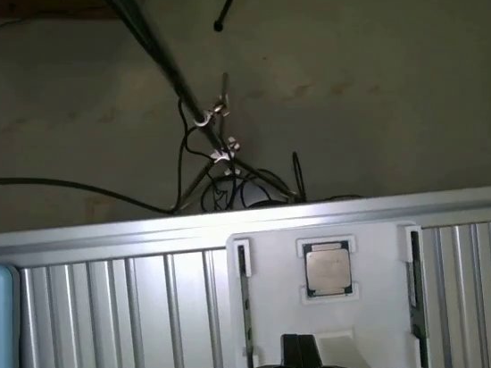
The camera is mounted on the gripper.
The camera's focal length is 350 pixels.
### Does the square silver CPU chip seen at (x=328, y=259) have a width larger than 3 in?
Nope

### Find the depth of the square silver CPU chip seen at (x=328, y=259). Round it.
13 in

